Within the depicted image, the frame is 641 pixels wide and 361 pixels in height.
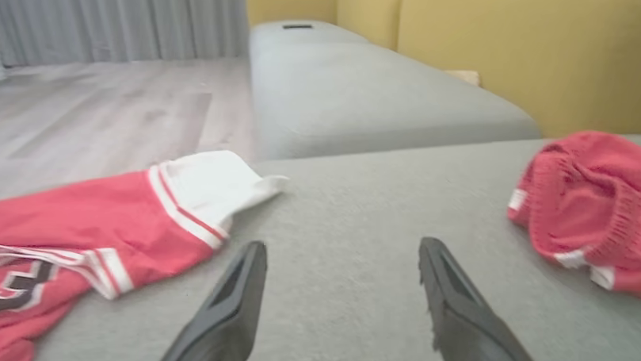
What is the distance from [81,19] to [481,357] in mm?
4219

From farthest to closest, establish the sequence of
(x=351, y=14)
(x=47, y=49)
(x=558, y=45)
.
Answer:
(x=47, y=49) > (x=351, y=14) > (x=558, y=45)

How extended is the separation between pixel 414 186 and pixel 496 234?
0.109 metres

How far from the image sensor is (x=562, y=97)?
80.0 cm

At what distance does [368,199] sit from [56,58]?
409.8cm

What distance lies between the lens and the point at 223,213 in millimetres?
314

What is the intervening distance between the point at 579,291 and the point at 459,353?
24.6 centimetres

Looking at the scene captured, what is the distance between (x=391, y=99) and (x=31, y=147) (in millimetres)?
1599

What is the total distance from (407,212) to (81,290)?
269 mm

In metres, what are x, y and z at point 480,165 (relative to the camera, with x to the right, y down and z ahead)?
(0.188, -0.018, 0.449)

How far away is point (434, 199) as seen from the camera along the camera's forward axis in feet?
1.241

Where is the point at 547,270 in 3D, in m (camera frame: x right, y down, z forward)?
(0.174, 0.068, 0.280)

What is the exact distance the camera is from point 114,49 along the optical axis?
3599 millimetres

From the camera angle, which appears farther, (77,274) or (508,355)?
(77,274)

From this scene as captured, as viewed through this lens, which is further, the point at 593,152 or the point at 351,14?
the point at 351,14

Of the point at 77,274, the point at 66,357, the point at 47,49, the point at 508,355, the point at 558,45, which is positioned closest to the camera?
the point at 508,355

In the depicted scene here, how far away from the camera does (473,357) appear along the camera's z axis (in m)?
0.072

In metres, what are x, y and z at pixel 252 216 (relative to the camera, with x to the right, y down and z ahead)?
(-0.063, 0.033, 0.360)

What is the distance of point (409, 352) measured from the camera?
8.81 inches

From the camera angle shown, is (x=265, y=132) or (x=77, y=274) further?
(x=265, y=132)

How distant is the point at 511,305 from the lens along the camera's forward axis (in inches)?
9.92

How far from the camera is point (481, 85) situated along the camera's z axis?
3.601ft

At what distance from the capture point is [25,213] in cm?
35.6
